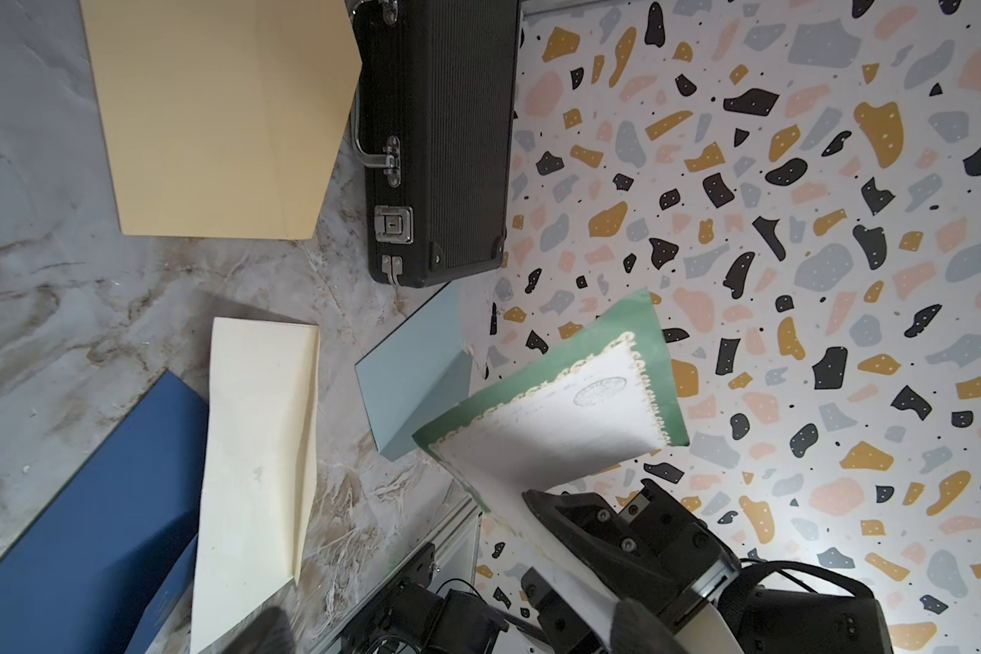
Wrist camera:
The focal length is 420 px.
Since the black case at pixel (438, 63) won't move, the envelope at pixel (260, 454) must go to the right in the image to meet it.
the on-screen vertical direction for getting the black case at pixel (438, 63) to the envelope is down
